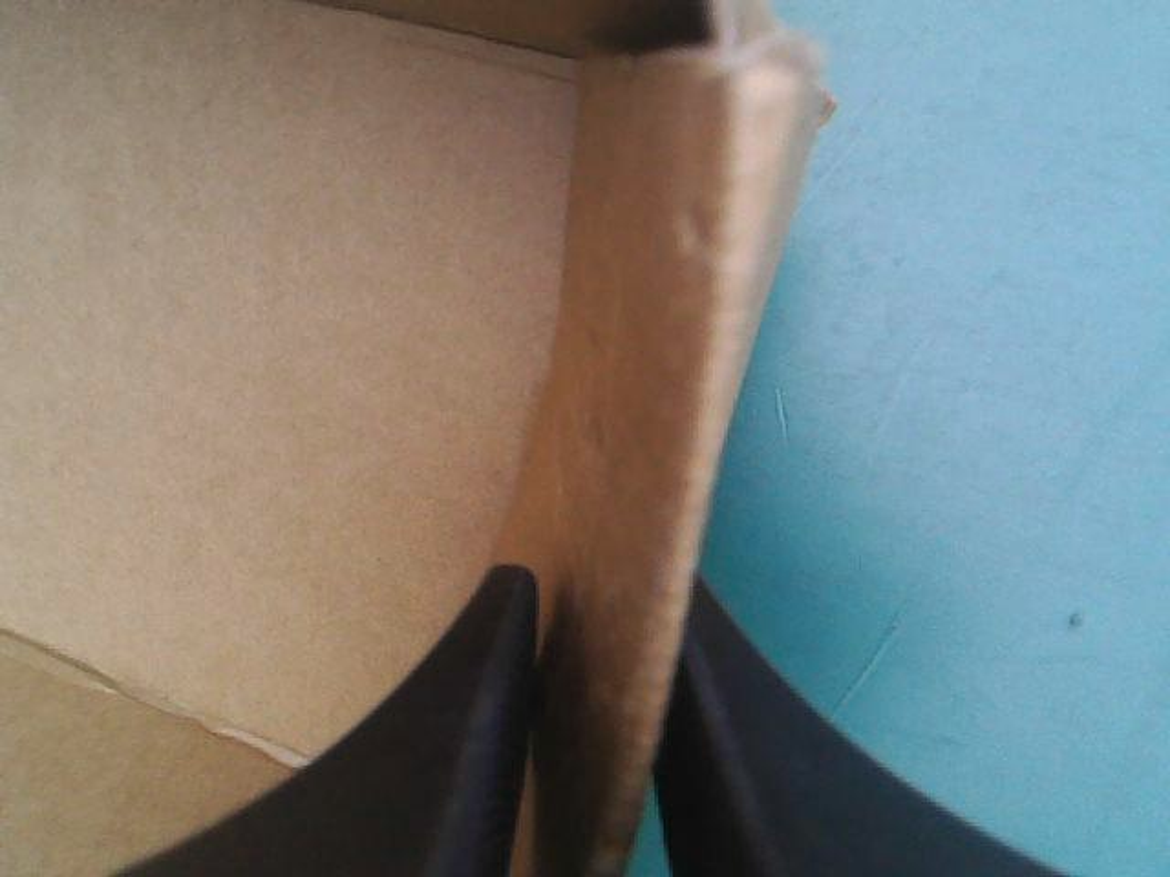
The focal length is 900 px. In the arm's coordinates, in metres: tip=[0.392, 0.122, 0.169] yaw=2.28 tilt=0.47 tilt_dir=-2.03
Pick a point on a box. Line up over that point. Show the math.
Box: at (384, 287)
Going straight down, the gripper lands at: (661, 558)
Gap right in the picture ≈ -0.056 m
Gap up in the picture ≈ 0.059 m
Picture right, in the arm's axes = (cos(yaw), sin(yaw)) = (cos(2.28), sin(2.28)) = (-0.651, 0.759)
Picture up, in the arm's axes = (-sin(yaw), cos(yaw)) = (-0.759, -0.651)
Move = gap right × picture right + gap up × picture up = -0.056 × (-0.651, 0.759) + 0.059 × (-0.759, -0.651) = (-0.008, -0.081) m
Goal = tip + move = (0.392, 0.122) + (-0.008, -0.081) = (0.384, 0.041) m
Length of the move = √((-0.008)² + (-0.081)²) = 0.081 m
Lined up before moving (within 0.02 m)? 0.081 ≥ 0.02, so no
